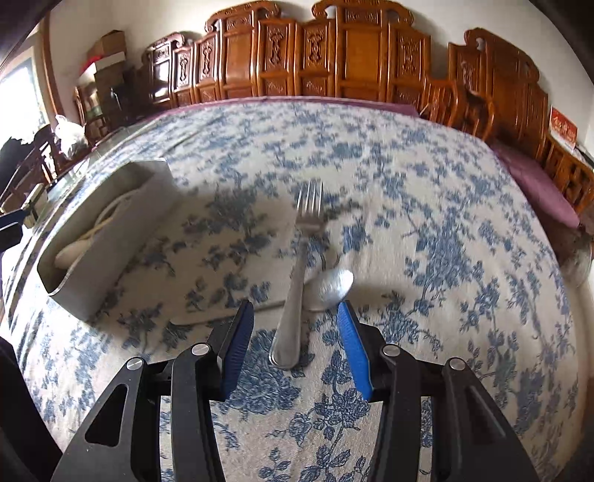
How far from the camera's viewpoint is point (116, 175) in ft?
0.803

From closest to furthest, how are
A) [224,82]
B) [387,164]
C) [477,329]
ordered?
[477,329]
[387,164]
[224,82]

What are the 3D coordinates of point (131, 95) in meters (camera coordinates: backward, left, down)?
(-1.163, 1.340, -1.267)

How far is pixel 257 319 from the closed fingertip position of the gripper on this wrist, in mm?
44

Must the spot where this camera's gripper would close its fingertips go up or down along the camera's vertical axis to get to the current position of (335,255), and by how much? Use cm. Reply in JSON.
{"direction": "up", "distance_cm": 3.2}

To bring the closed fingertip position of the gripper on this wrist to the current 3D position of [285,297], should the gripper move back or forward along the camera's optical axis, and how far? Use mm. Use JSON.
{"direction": "forward", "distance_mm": 41}

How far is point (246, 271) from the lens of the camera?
0.187 m

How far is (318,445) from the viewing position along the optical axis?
0.100m

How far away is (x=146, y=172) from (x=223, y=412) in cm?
30.1

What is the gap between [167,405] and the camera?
0.375 ft

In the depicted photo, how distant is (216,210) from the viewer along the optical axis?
24.1cm

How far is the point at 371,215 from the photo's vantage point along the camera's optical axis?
0.222 meters

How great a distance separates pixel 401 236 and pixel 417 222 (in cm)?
3.2

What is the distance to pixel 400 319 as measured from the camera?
151 mm

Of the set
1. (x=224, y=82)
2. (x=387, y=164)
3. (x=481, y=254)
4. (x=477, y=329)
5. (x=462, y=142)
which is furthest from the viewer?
(x=224, y=82)

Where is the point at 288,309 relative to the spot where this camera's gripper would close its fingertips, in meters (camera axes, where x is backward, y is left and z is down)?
(-0.032, 0.006, 0.006)

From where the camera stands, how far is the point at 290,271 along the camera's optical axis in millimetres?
184

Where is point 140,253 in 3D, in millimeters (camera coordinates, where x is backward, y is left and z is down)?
(-207, 168, 4)

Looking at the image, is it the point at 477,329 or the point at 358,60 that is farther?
the point at 358,60

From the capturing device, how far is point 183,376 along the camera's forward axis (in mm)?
61

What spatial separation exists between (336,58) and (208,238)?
1182 mm

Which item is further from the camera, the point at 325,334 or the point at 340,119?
the point at 340,119

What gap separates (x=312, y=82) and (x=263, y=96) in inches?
11.59

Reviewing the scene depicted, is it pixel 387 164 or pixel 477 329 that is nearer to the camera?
pixel 477 329

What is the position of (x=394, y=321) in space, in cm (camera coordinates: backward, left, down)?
(-15.1, -7.2, 5.2)

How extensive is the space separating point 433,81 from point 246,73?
3.275 ft

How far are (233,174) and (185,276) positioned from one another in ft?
0.528
